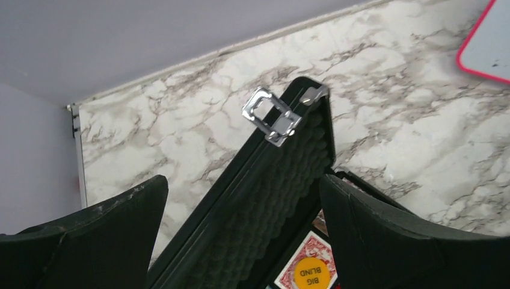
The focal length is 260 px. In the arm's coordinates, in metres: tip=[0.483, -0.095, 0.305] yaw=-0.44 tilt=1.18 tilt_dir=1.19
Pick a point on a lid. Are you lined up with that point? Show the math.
Lid: pixel (231, 239)
Going straight down, the gripper lands at: (266, 201)
Error right in the picture ≈ -0.034 m
Error up in the picture ≈ -0.036 m
Picture right, in the arm's axes = (cos(yaw), sin(yaw)) = (cos(-0.44), sin(-0.44)) = (0.905, -0.426)
Picture up, in the arm's axes = (-sin(yaw), cos(yaw)) = (0.426, 0.905)
Move = error right · picture right + error up · picture up = -0.034 · (0.905, -0.426) + (-0.036) · (0.426, 0.905) = (-0.046, -0.018) m
Goal = tip + move = (0.483, -0.095) + (-0.046, -0.018) = (0.437, -0.113) m
Distance to move = √((-0.046)² + (-0.018)²) = 0.049 m
Lined up (within 0.02 m)? 0.049 ≥ 0.02, so no
